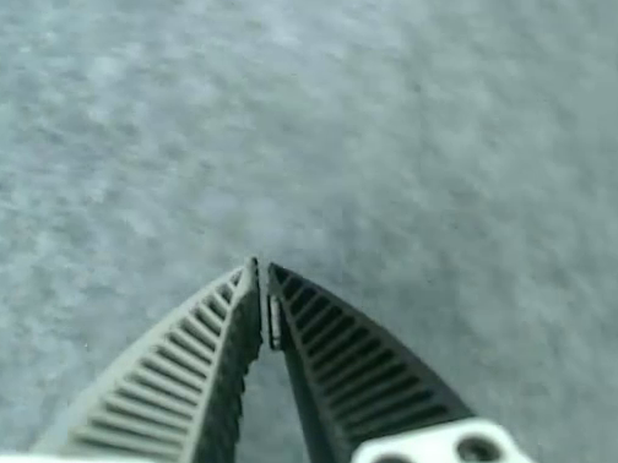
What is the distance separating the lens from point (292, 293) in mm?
118

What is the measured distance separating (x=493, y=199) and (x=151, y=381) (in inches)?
4.69

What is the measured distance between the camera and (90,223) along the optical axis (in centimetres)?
14.1

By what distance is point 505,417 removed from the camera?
16.4 centimetres

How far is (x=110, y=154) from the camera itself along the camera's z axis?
144mm

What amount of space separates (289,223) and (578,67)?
113 mm

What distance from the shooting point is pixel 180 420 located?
0.09 meters

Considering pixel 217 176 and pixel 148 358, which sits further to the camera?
pixel 217 176

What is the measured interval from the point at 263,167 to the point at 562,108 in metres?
0.10

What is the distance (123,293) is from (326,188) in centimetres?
6.1

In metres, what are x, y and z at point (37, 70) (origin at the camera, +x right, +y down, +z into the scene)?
(-0.069, -0.041, 0.141)

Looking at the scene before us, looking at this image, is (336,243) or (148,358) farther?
(336,243)

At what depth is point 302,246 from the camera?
6.05 inches

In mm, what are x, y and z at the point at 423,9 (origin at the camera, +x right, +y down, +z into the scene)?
(35, -69, 168)

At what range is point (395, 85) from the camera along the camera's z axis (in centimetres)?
16.4

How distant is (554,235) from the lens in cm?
17.4

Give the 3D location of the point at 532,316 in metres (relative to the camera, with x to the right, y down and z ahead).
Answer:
(0.069, 0.026, 0.170)

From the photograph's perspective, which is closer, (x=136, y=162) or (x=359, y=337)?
(x=359, y=337)

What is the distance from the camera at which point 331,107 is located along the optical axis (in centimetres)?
15.9

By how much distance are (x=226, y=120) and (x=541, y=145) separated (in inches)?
3.96

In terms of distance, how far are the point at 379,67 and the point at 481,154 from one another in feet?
0.14
